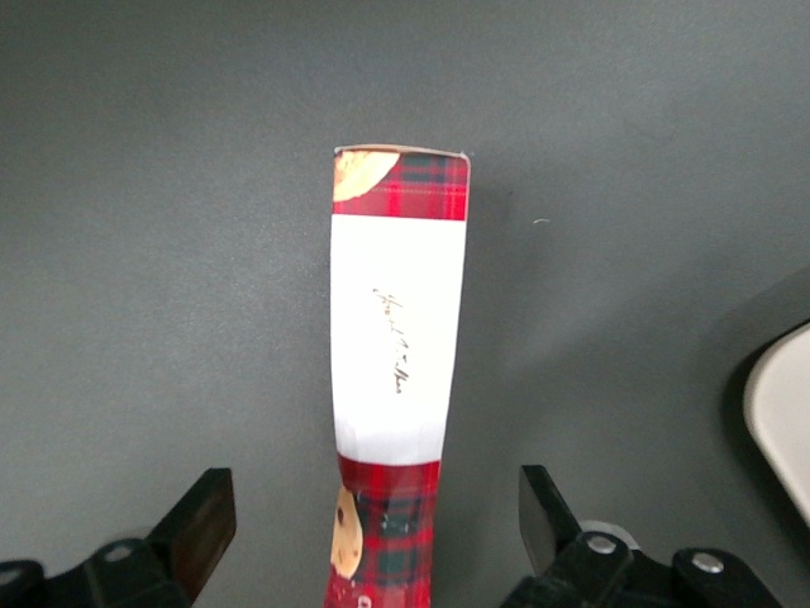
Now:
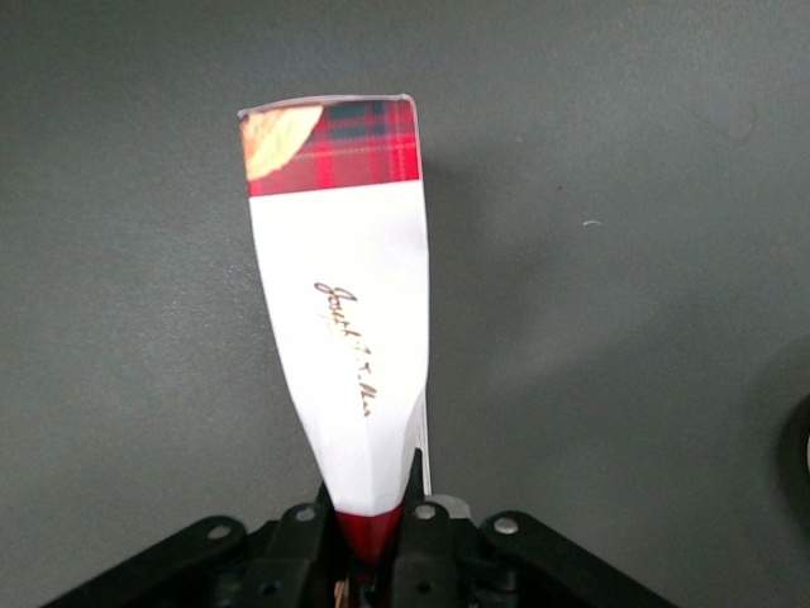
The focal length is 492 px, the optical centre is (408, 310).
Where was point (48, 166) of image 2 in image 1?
[81, 207]
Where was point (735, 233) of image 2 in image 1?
[669, 220]
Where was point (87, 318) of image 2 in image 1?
[122, 332]
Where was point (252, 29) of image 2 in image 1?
[239, 78]
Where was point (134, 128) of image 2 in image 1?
[148, 170]
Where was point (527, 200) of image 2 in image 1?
[483, 205]
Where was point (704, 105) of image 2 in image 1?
[632, 111]
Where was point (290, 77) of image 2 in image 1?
[274, 116]
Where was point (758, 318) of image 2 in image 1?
[695, 293]
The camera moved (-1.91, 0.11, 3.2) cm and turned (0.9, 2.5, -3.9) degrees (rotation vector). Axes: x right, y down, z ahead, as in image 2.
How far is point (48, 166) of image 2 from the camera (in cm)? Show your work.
Match in image 1: (81, 207)
Lens distortion: small
Corrected for the turn = (81, 207) rotated by (-0.9, -2.5, 3.9) degrees = (58, 189)
Shift in y = 189 − 166 = 23 px
Pixels from centre = 189 − 310 = -121 px
Depth = (focal length × move down − pixels from centre × move ahead) / shift = (492 × 0.11 − (-121) × 3.2) / 23 = (54.12 − (-387.2)) / 23 = 441.32 / 23 = 19.2 cm
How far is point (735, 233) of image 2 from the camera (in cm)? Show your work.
Match in image 1: (669, 220)
Lens distortion: small
Corrected for the turn = (669, 220) rotated by (-0.9, -2.5, 3.9) degrees = (647, 247)
Shift in x = 647 − 735 = -88 px
Pixels from centre = 647 − 408 = 239 px
Depth = (focal length × move right − pixels from centre × move ahead) / shift = (492 × (-1.91) − 239 × 3.2) / (-88) = (-939.72 − 764.8) / (-88) = -1704.52 / (-88) = 19.4 cm
